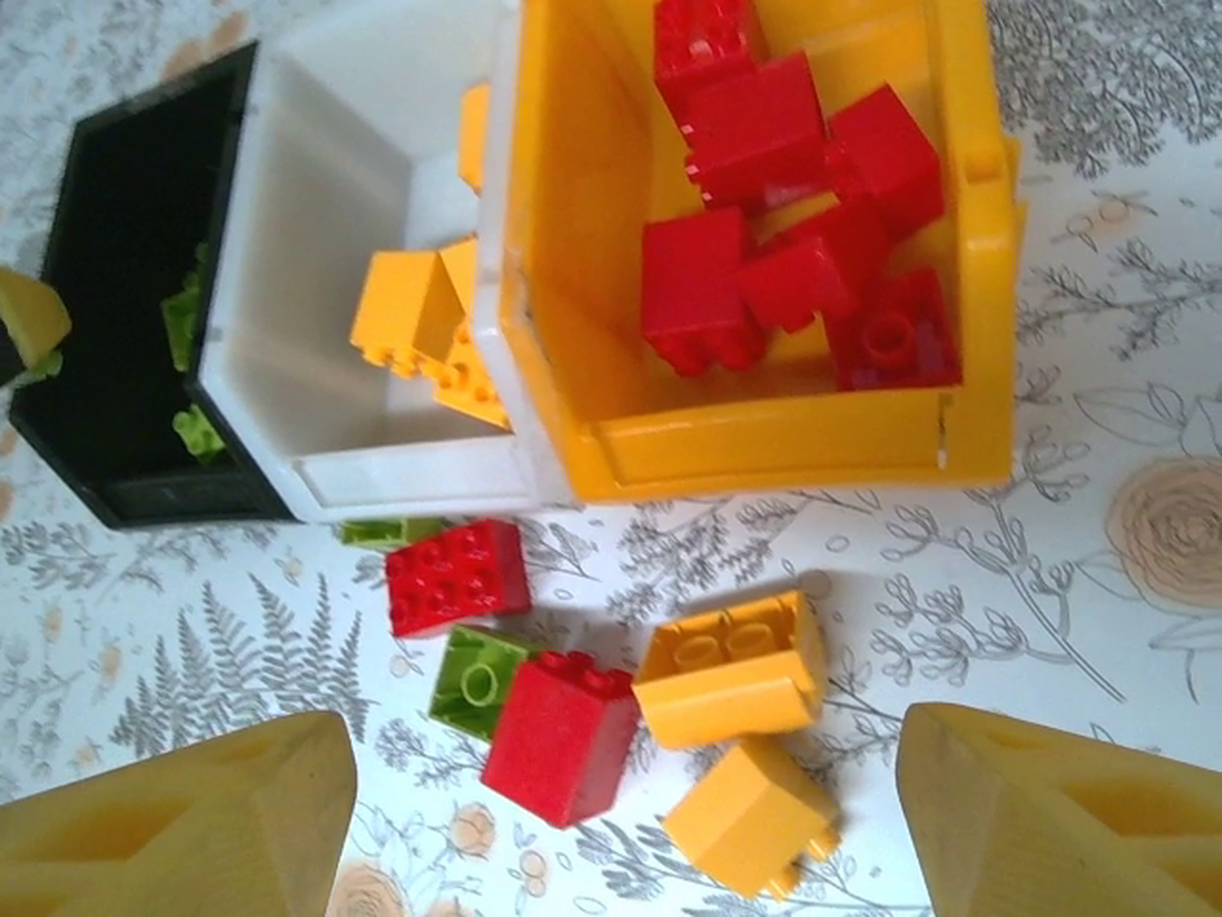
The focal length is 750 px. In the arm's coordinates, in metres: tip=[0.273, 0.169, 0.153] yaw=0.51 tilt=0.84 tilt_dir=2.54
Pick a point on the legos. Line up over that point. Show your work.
Legos: pixel (730, 665)
Going straight down, the gripper lands at: (826, 707)
Error right in the picture ≈ -0.019 m
Error up in the picture ≈ 0.011 m
Picture right, in the arm's axes = (cos(yaw), sin(yaw)) = (cos(0.51), sin(0.51)) = (0.873, 0.488)
Picture up, in the arm's axes = (-sin(yaw), cos(yaw)) = (-0.488, 0.873)
Move = error right × picture right + error up × picture up = -0.019 × (0.873, 0.488) + 0.011 × (-0.488, 0.873) = (-0.022, 0.000) m
Target = tip + move = (0.273, 0.169) + (-0.022, 0.000) = (0.251, 0.169) m
Distance to move = √((-0.022)² + 0.000²) = 0.022 m
Lined up already (within 0.02 m)? 0.022 ≥ 0.02, so no
